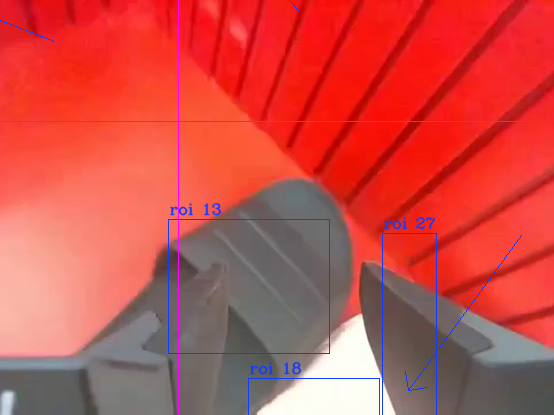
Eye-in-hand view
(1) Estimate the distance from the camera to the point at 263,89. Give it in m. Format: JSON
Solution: {"result_m": 0.273}
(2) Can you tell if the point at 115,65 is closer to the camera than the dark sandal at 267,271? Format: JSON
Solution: {"result": false}
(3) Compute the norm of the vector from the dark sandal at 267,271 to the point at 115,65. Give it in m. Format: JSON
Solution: {"result_m": 0.219}
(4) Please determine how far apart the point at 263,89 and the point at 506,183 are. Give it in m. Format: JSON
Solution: {"result_m": 0.167}
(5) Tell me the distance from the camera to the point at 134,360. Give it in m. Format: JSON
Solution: {"result_m": 0.054}
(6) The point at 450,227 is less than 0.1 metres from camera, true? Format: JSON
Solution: {"result": false}
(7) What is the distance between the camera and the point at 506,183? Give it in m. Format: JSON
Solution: {"result_m": 0.188}
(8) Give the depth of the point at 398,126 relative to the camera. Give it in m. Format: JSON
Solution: {"result_m": 0.211}
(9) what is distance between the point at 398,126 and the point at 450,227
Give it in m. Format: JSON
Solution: {"result_m": 0.068}
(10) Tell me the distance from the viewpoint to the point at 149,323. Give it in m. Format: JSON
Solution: {"result_m": 0.067}
